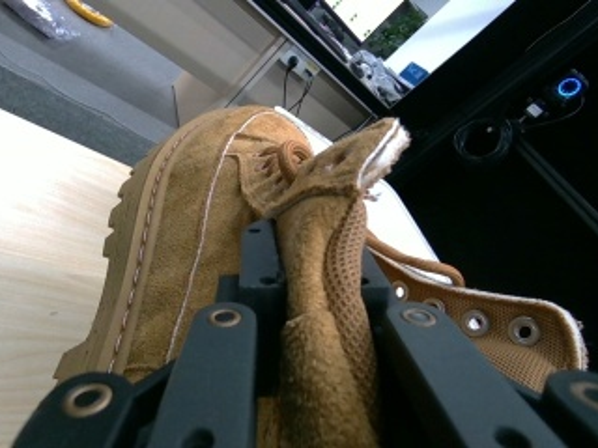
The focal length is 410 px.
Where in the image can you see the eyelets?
(526, 331)

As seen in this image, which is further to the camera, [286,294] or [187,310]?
[187,310]

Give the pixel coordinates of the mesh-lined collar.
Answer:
(329, 280)

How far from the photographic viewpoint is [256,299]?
8.1 cm

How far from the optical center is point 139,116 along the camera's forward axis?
1719 millimetres

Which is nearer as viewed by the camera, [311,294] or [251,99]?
[311,294]

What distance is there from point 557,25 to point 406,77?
103.4 cm

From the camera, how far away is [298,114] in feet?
5.84

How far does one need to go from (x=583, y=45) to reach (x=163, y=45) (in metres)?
1.33

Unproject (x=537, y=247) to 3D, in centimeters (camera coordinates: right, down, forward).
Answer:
(68.4, 6.7, 122.9)

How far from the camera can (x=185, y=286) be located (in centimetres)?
13.2

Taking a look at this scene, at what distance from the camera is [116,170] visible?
1.421ft

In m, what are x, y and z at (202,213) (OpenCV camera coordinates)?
(-0.036, -0.004, 0.149)

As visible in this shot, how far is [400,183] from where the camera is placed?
4.883ft

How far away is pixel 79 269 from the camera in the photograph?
1.063ft

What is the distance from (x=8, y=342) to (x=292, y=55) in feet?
5.05

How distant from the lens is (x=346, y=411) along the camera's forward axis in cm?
6.8

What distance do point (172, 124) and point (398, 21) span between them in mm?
2459

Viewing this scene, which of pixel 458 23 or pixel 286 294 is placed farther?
pixel 458 23
